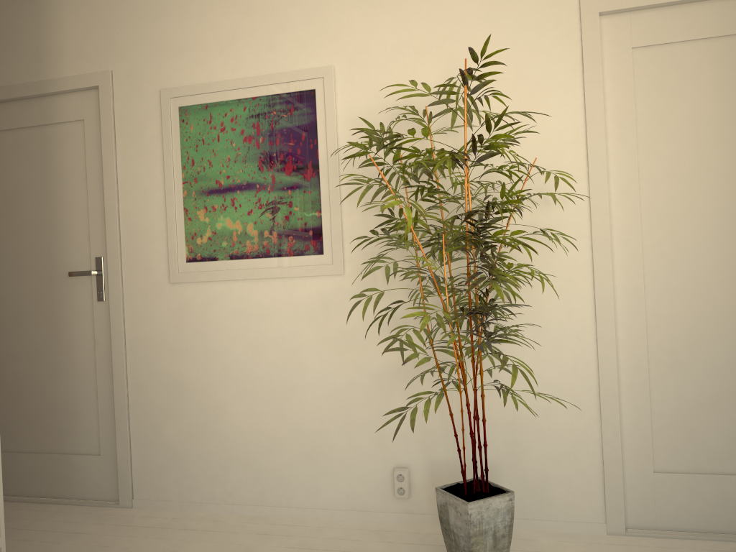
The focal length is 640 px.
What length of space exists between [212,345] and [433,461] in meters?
1.08

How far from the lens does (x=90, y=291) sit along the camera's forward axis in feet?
9.99

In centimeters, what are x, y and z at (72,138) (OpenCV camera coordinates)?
(-142, -64, 306)

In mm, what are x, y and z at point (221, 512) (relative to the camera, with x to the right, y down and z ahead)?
(-649, 1069, 2830)

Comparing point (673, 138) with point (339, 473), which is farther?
point (339, 473)

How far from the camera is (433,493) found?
102 inches

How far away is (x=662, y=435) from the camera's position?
2.40 meters

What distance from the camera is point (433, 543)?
7.90 feet

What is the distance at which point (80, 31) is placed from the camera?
9.84 feet

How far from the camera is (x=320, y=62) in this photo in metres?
2.69

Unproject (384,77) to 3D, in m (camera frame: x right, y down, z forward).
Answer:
(0.07, -0.80, 2.62)

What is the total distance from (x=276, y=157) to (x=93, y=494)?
1833mm

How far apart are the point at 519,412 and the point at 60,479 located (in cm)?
222

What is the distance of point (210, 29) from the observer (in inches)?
111

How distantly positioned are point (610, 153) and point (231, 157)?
1563 millimetres

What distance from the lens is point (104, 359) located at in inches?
119

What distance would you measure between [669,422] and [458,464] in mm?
814

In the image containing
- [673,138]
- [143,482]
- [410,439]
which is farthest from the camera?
[143,482]

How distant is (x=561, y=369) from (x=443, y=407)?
486 millimetres

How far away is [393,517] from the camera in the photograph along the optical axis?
2626 millimetres

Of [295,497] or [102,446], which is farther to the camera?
[102,446]

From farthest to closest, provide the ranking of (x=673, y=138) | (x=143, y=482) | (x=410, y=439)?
(x=143, y=482) → (x=410, y=439) → (x=673, y=138)
